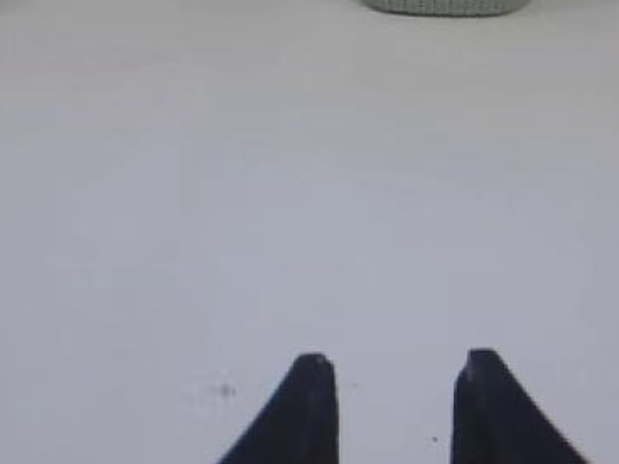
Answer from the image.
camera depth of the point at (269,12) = 56.2 cm.
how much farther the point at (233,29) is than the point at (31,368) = 15.0 cm.
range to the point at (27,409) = 39.0 cm.
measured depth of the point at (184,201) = 46.0 cm.
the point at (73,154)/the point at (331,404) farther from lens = The point at (73,154).
